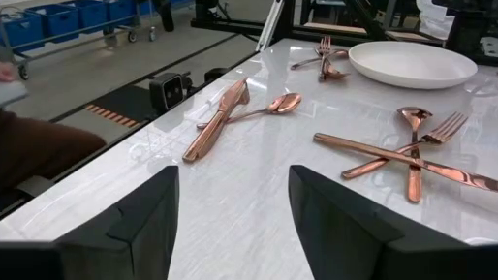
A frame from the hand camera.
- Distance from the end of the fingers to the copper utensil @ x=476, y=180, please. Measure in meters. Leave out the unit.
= 0.318
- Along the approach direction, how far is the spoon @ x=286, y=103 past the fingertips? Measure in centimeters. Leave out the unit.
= 34.8
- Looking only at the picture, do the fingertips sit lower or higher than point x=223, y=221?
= higher
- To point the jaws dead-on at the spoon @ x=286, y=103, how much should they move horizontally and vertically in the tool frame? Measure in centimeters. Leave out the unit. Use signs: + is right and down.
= (+11.0, +7.8)
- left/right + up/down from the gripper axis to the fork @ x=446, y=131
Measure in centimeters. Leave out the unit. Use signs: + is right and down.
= (+28.7, +8.7)
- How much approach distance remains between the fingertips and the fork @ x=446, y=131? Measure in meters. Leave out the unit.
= 0.259
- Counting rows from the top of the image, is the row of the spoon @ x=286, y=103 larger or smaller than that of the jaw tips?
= smaller
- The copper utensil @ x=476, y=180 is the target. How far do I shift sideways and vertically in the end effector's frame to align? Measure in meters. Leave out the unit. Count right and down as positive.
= (+0.252, +0.101)
